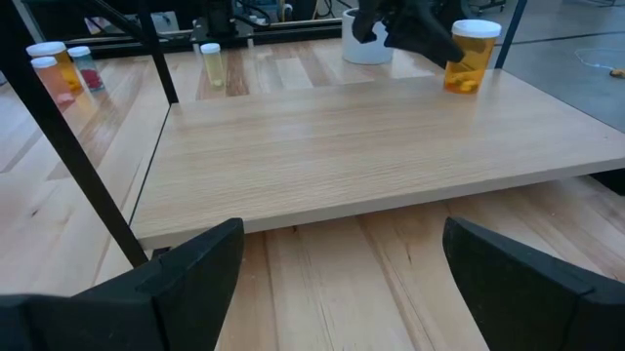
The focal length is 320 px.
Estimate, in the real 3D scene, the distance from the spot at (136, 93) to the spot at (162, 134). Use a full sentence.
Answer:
The direct distance between the spot at (136, 93) and the spot at (162, 134) works out to 0.247 metres.
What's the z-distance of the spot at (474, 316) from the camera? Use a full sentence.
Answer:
The spot at (474, 316) is at a depth of 0.089 metres.
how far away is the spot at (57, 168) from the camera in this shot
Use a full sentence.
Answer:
From the look of it, the spot at (57, 168) is 0.340 metres from the camera.
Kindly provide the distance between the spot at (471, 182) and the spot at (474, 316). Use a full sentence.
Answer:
Taking depth into account, the spot at (471, 182) and the spot at (474, 316) are 0.181 metres apart.
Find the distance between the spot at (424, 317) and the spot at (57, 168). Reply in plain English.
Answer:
Straight-line distance, the spot at (424, 317) to the spot at (57, 168): 0.391 metres.
